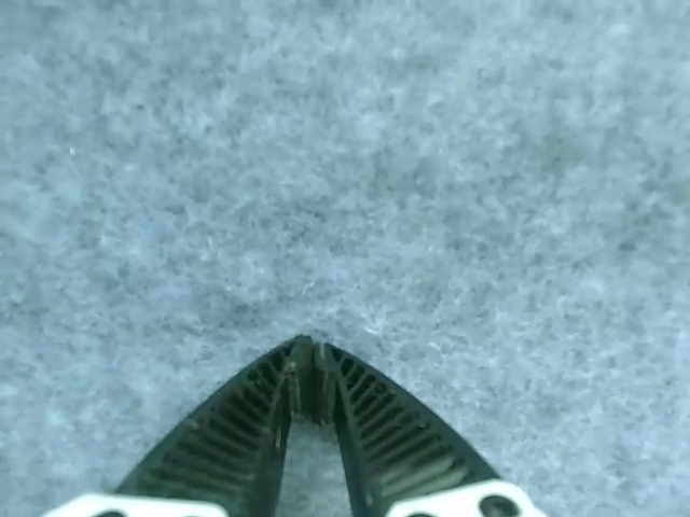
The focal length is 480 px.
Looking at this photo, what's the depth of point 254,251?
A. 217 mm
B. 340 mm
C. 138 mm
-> C. 138 mm
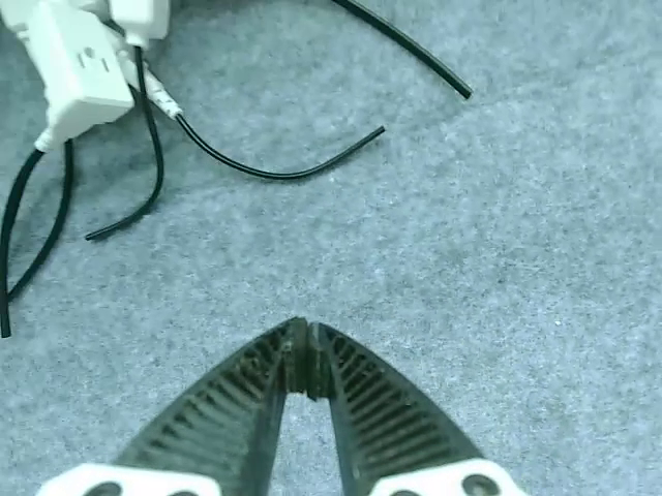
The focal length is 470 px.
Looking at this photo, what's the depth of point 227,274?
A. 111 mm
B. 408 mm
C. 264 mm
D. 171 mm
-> C. 264 mm
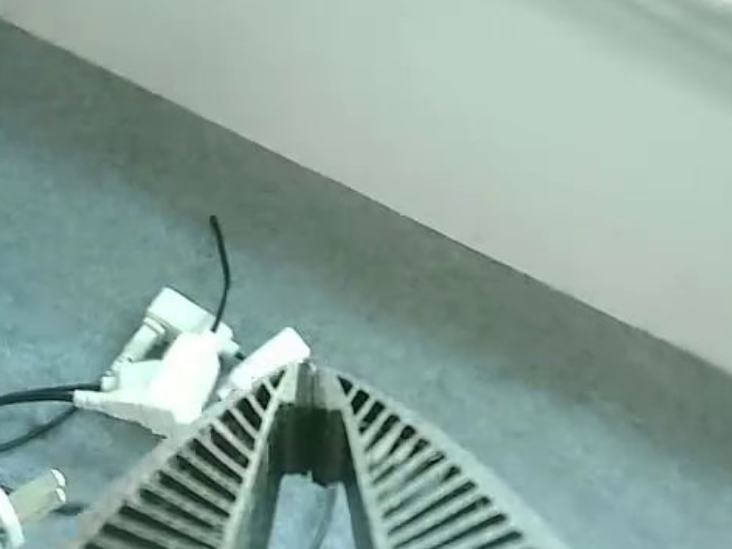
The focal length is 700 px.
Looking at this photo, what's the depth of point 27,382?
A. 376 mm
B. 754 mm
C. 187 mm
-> A. 376 mm
